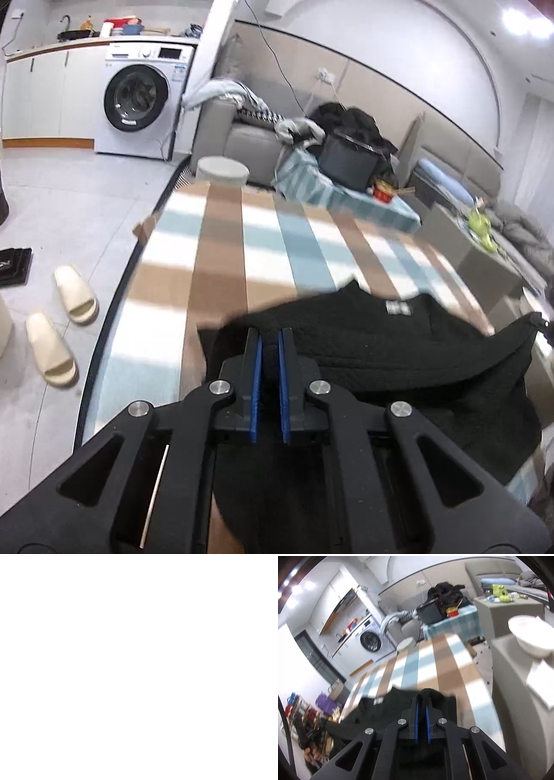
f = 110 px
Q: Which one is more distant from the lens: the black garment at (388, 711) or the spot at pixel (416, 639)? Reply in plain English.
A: It would be the spot at pixel (416, 639).
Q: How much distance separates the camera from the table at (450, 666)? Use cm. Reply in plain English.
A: 28 centimetres or so.
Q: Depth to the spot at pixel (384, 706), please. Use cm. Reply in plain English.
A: It's roughly 28 centimetres from the lens.
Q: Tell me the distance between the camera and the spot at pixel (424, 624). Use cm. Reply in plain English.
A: It's about 99 centimetres away.
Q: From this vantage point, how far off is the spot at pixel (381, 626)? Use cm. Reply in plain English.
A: 147 centimetres.
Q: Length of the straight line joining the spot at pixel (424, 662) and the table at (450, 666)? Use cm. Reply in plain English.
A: 11 centimetres
